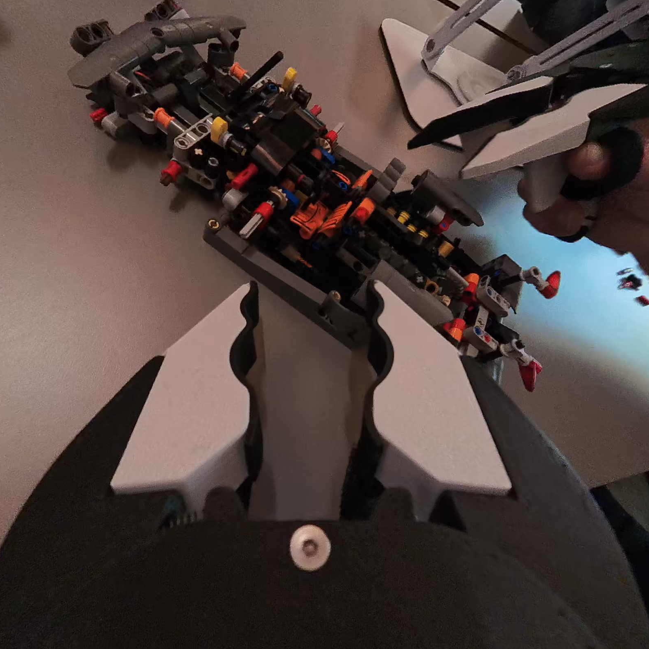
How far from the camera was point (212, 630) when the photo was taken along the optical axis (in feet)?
0.137

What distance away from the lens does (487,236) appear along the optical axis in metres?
0.292

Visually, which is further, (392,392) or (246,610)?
(392,392)

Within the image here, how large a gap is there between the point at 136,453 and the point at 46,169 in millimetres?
159

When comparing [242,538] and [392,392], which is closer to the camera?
[242,538]

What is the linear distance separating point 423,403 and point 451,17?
38.5 centimetres

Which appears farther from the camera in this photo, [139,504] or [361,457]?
[361,457]

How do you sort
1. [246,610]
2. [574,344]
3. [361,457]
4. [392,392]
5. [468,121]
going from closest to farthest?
[246,610] → [392,392] → [361,457] → [468,121] → [574,344]

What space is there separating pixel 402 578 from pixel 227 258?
0.159 meters

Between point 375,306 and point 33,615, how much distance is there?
105mm

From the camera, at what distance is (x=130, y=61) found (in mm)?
149

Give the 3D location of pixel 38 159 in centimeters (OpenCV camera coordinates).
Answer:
(-13.5, -7.8, 14.9)

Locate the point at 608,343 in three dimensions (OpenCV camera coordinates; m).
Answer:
(0.263, 0.017, 0.318)

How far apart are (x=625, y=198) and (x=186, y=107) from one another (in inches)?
11.68

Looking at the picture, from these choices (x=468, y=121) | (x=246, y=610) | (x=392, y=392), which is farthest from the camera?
(x=468, y=121)

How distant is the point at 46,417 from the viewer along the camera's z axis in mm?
120

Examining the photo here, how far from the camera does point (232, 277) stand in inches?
6.80

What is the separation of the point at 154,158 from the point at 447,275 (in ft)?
0.592

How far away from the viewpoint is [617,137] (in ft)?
0.646

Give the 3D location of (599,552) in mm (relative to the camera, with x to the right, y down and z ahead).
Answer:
(43, 36, 54)

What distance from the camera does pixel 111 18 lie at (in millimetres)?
195

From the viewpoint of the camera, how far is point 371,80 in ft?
0.981

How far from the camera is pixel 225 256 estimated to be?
17.4 centimetres
